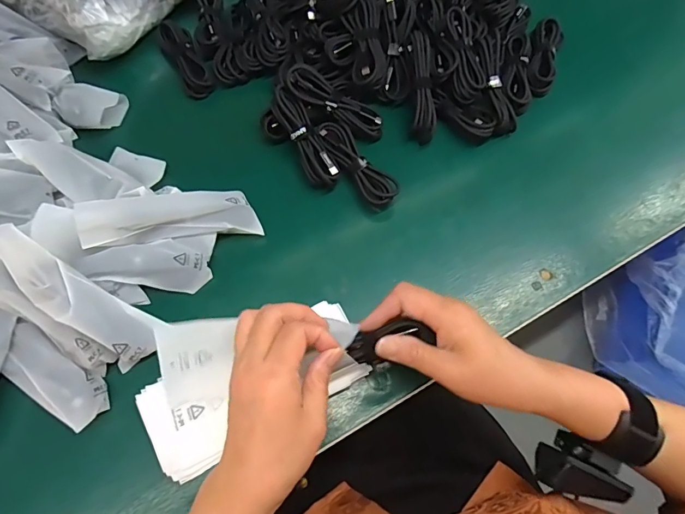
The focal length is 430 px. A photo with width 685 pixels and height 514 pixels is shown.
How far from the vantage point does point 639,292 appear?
40.00 inches

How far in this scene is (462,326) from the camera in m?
0.308

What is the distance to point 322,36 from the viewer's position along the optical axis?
1.606 ft

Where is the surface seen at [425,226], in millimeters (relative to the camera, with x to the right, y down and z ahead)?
(87, -32, 450)

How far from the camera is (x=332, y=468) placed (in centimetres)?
46.2

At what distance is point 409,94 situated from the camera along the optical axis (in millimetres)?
489

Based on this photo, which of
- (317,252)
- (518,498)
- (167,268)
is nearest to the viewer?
(518,498)

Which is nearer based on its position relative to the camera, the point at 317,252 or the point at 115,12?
the point at 317,252

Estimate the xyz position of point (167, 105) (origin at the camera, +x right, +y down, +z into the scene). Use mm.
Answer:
(-217, -188, 531)

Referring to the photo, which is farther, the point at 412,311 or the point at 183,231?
the point at 183,231

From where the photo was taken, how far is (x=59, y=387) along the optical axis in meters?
0.346

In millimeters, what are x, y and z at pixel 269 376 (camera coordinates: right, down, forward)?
(-46, 76, 271)

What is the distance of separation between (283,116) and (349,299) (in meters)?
0.202

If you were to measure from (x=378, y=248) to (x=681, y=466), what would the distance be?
0.295m

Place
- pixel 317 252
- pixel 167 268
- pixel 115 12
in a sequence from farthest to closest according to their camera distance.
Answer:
1. pixel 115 12
2. pixel 317 252
3. pixel 167 268

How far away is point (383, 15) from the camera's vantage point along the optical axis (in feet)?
1.557

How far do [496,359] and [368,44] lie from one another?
35.6cm

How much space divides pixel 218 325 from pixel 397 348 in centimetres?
14.7

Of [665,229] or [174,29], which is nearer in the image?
[665,229]

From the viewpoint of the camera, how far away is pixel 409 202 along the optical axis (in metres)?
0.461

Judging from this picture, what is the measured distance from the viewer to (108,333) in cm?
35.0

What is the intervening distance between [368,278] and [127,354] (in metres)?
0.225

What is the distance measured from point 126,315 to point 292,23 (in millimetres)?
392
